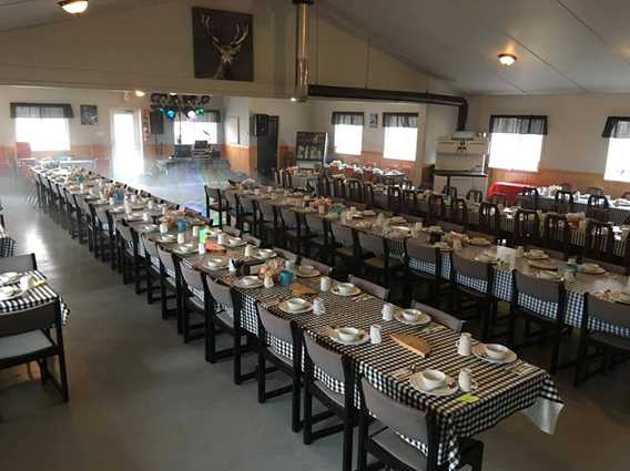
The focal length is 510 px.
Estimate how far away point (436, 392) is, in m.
2.875
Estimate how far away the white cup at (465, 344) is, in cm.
330.5
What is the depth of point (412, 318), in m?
3.809
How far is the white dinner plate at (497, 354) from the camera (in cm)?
325.4
